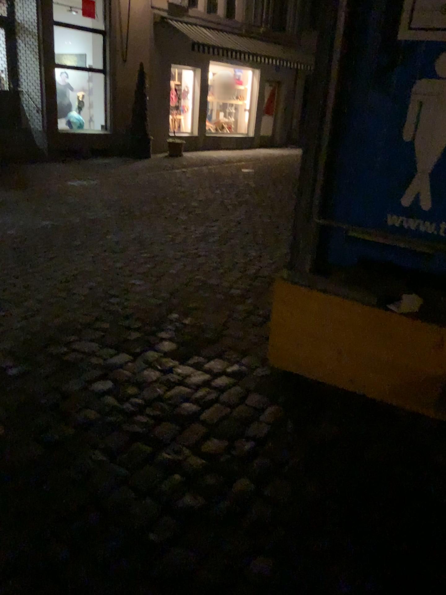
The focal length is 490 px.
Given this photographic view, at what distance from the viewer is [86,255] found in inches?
185

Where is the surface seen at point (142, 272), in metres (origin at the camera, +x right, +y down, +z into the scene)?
(-0.70, -0.17, 4.28)

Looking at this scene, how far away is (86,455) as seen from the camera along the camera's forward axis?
6.74 feet

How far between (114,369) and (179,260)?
2025mm

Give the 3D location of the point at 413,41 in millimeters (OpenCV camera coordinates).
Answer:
(783, -1019, 2012)

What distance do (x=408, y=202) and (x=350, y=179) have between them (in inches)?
11.7

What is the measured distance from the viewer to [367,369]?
234 cm

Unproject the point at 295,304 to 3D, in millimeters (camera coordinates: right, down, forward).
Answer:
(368, 68, 2480)

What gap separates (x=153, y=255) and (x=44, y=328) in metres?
1.67

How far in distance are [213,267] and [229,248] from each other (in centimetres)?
61

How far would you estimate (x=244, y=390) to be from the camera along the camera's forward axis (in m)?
2.52

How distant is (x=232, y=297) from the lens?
372cm

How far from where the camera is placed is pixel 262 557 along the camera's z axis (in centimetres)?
157

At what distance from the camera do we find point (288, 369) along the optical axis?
2619 mm

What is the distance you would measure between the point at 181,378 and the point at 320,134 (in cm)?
141

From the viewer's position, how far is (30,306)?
141 inches

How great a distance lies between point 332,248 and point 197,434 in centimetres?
111

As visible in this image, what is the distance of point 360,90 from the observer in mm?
2246
